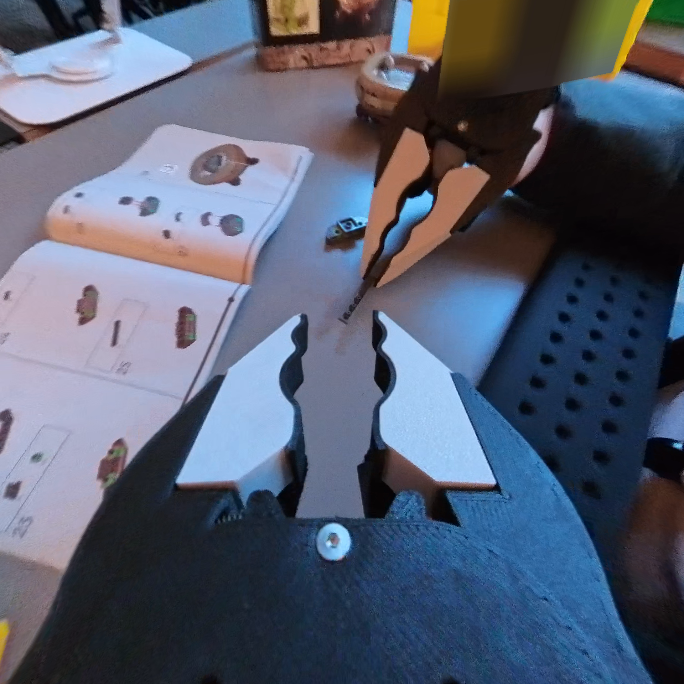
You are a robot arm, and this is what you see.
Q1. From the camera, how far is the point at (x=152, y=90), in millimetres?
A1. About 365 millimetres.

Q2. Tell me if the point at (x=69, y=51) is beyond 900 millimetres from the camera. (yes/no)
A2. No.

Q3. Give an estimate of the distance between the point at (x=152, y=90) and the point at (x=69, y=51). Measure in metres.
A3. About 0.124 metres.

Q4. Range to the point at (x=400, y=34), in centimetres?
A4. About 48.4 centimetres.

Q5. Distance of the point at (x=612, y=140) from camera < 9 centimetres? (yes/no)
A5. No.

